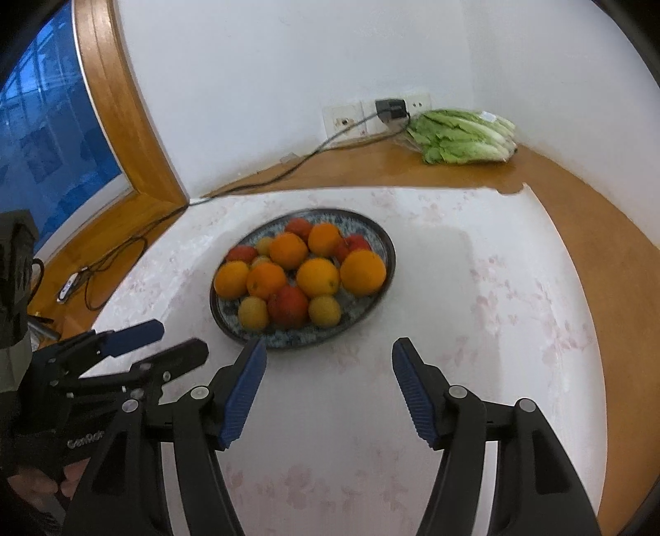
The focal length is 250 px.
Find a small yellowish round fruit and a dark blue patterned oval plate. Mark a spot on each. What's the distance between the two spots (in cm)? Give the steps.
Small yellowish round fruit: at (324, 311), depth: about 17.5 cm
Dark blue patterned oval plate: at (349, 222), depth: about 26.4 cm
Offset in the image plane: about 8.5 cm
Depth offset = 26.4 - 17.5 = 8.9 cm
Total distance = sqrt(offset in the image plane^2 + depth offset^2) = sqrt(8.5^2 + 8.9^2) = 12.3 cm
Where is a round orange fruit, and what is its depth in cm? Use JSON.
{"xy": [230, 280], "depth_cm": 20.8}
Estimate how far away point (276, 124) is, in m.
0.44
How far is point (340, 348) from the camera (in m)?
0.18
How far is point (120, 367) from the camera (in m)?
0.20
